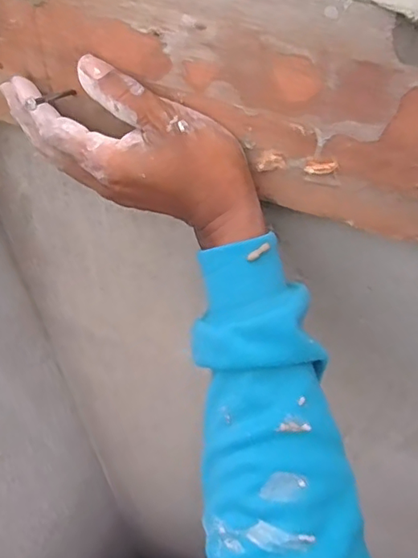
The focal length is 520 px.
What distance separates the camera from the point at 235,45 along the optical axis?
0.249 meters

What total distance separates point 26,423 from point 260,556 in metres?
0.621

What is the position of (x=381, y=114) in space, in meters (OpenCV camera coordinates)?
(0.087, -0.084, 0.260)

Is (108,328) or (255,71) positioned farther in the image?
(108,328)

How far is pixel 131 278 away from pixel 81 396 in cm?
58.3

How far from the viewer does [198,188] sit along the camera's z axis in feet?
0.954

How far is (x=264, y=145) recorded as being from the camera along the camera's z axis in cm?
30.3

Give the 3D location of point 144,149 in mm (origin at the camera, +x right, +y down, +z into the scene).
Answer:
(-36, -72, 280)

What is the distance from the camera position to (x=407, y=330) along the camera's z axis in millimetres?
443

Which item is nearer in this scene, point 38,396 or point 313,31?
point 313,31

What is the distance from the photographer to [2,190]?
1.522ft

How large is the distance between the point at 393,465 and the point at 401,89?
596 mm

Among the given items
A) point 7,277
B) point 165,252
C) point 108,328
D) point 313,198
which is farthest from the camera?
point 108,328

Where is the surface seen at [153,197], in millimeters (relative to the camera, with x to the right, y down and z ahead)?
(-32, -48, 301)

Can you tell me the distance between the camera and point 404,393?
541 millimetres

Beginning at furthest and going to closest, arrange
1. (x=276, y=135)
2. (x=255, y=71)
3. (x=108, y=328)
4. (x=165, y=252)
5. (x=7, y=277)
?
(x=108, y=328) → (x=7, y=277) → (x=165, y=252) → (x=276, y=135) → (x=255, y=71)

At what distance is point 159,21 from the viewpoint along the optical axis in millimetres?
250

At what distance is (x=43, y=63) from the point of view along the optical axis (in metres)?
0.299

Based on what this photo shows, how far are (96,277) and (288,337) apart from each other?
0.308m

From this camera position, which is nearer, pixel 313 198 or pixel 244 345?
pixel 244 345

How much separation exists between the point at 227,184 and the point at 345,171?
6.9 cm

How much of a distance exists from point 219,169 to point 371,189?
91 millimetres

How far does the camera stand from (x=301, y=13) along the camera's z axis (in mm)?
225
